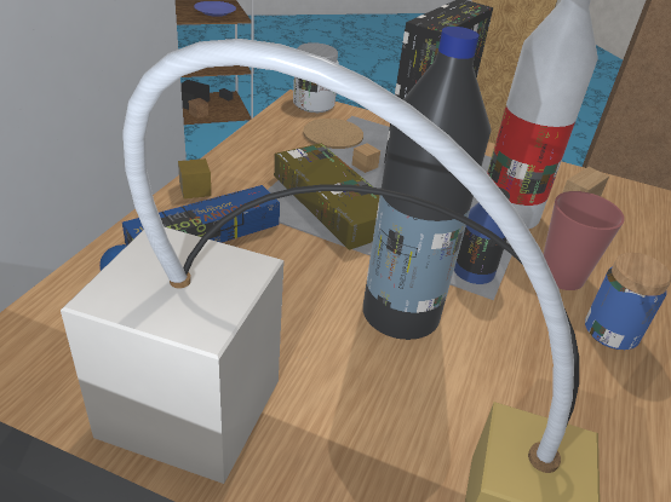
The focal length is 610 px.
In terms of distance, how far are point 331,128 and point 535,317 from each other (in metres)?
0.479

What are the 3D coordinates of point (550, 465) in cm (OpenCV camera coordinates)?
(15.6, 15.6, 44.0)

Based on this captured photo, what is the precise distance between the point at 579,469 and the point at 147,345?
32.4 centimetres

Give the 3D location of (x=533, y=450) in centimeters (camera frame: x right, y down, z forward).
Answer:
(14.7, 14.8, 44.8)

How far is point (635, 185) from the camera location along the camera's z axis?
0.960 meters

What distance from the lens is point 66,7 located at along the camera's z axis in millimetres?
906

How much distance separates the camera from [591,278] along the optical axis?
2.492ft

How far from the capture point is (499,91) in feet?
7.904

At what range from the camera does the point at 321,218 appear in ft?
2.605

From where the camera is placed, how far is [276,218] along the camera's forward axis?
77.7cm

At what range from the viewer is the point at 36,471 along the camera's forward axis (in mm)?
325

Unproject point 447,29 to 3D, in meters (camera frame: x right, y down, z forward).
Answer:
(0.091, -0.180, 0.495)

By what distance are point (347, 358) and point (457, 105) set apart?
0.273 meters

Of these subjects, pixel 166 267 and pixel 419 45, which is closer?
pixel 166 267

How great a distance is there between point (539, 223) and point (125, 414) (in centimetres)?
60.4

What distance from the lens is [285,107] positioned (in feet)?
3.504

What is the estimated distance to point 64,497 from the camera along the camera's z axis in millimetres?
319

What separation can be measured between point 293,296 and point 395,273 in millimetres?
139

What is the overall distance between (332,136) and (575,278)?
45.0 cm
